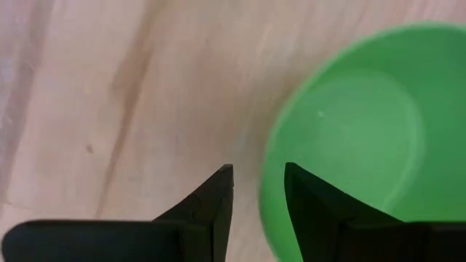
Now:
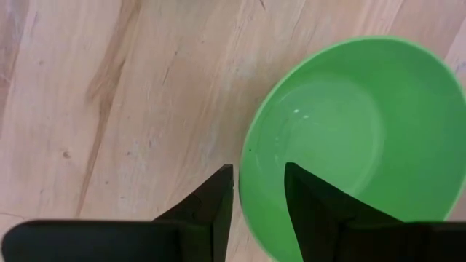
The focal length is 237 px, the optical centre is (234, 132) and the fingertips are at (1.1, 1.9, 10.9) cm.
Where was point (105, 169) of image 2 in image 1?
[129, 164]
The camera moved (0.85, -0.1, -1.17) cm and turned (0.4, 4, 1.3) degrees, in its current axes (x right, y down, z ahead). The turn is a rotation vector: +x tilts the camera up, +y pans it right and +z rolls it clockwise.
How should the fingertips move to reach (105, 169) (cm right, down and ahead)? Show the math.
Same point in image 1: (129, 164)
Lens distortion: small
Corrected for the turn = (129, 164) rotated by (-0.4, -4, -1.3) degrees = (109, 169)
Parallax in x = 109 - 105 = 4 px, too small to triangulate
Depth ~ 13.1 cm
Right of the camera = (x - centre x) * depth / focal length = (105 - 234) * 13.1 / 237 = -7.1 cm
Down from the camera = (y - centre y) * depth / focal length = (169 - 132) * 13.1 / 237 = 2.0 cm
From the fingertips = (right, down, depth) - fingertips = (-7.1, 2.0, 13.1) - (1.1, 1.9, 10.9) = (-8.2, 0.1, 2.2) cm
If I closed now, would that point be between the fingertips? no
